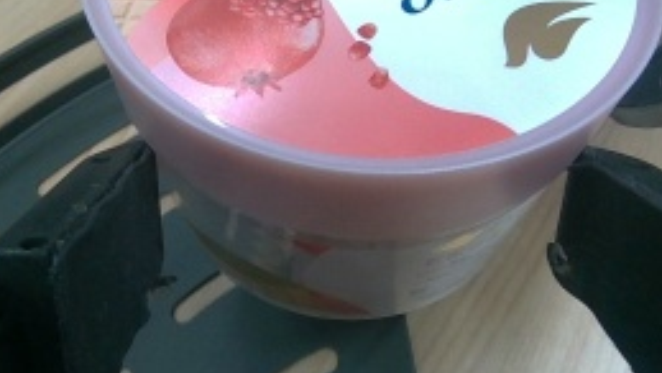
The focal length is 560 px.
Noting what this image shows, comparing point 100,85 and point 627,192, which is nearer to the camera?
point 627,192

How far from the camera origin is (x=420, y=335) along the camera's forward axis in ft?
0.580

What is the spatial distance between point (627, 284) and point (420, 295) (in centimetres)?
3.8

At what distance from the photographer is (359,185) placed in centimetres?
6.6

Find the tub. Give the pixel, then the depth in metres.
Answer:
(369, 16), 0.076 metres

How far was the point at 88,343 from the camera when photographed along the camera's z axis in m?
0.074

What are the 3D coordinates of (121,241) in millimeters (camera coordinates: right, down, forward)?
(-32, 8, 83)

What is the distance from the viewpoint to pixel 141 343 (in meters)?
0.180

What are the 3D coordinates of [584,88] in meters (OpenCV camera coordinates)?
(0.033, -0.013, 0.072)

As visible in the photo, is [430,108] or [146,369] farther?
[146,369]

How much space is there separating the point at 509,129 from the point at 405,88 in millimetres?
14

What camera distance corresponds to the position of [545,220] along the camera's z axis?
0.633 feet

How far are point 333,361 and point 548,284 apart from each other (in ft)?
0.239

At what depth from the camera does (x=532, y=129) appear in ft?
0.226

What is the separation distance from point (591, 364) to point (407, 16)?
0.137 m

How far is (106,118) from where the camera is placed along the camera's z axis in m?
0.226

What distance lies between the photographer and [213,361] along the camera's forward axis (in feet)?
0.576

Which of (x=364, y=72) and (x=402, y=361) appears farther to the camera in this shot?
(x=402, y=361)
